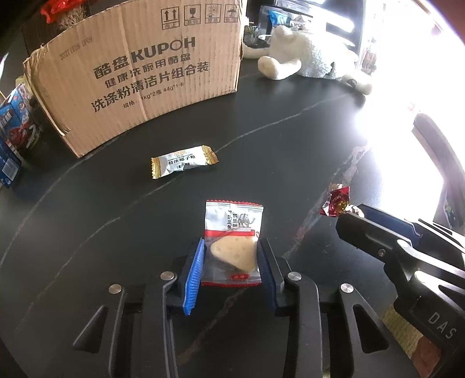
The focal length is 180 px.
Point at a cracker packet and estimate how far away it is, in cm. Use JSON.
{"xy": [233, 225], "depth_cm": 12.6}
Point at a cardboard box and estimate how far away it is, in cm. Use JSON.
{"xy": [138, 60], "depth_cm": 11.5}
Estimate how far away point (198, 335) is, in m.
0.10
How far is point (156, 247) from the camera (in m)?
0.12
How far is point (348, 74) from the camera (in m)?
0.28
